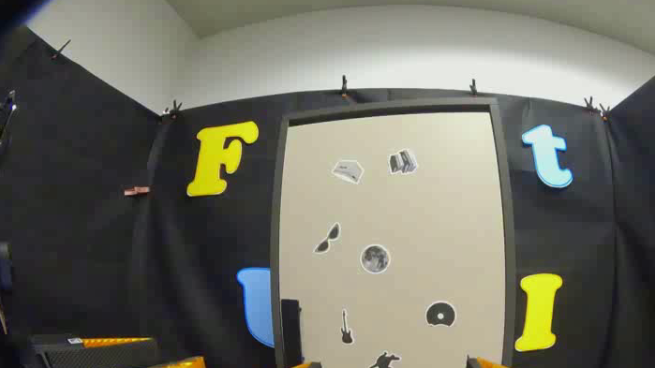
Which is farther away in this picture, pixel 582,324 or pixel 448,128?
pixel 582,324

Is pixel 431,107 nearer the camera than pixel 617,230 is? Reply YES or NO.
YES

Pixel 551,38 or pixel 597,296: which one is nearer the camera?
pixel 597,296

At what distance from the camera does pixel 403,71 appear?
134 centimeters

Pixel 582,324 from pixel 431,107, distance?
100 centimeters

